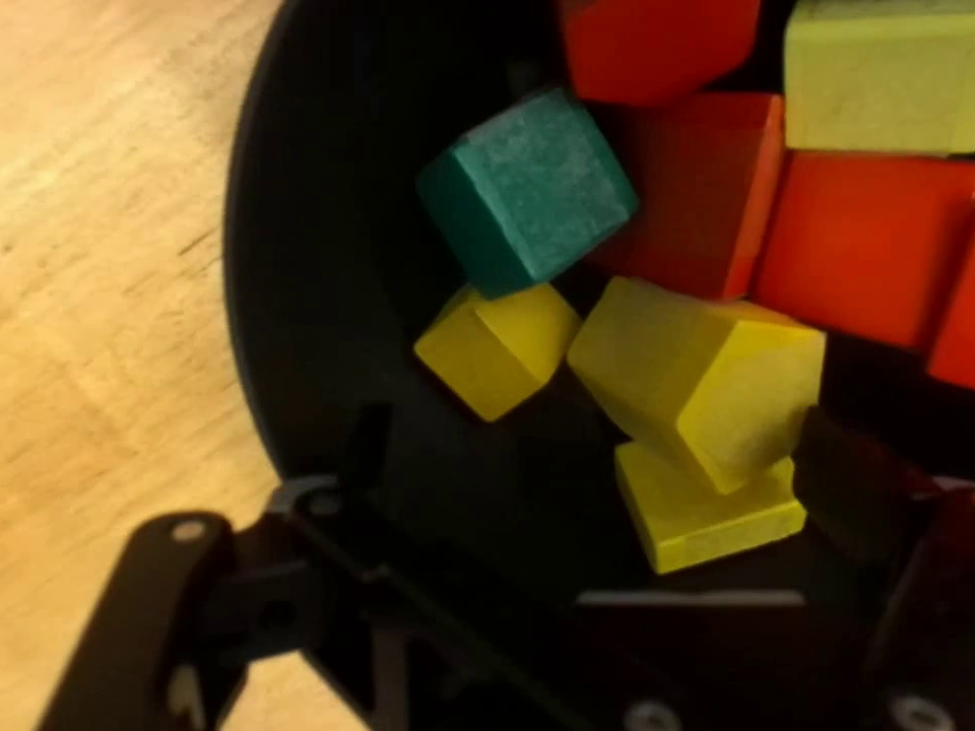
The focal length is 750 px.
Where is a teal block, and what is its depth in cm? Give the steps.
Position in the image: (524, 191)
Edge pixels: (448, 243), (609, 145)
Size in pixels = √((609 - 448)² + (243 - 145)²) = 188 px
True size ≈ 3.9 cm
Depth = focal length × true size / size in pixels = 750 × 3.9 / 188 = 15.6 cm
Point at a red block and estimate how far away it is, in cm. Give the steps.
Position in the image: (700, 148)
Edge pixels: (671, 289), (708, 93)
Size in pixels = √((708 - 671)² + (289 - 93)²) = 199 px
True size ≈ 4.0 cm
Depth = focal length × true size / size in pixels = 750 × 4.0 / 199 = 15.1 cm
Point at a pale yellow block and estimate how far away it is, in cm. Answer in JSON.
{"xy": [696, 524], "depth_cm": 16.8}
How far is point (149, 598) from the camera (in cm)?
9.2
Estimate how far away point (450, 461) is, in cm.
18.1
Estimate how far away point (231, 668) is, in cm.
11.1
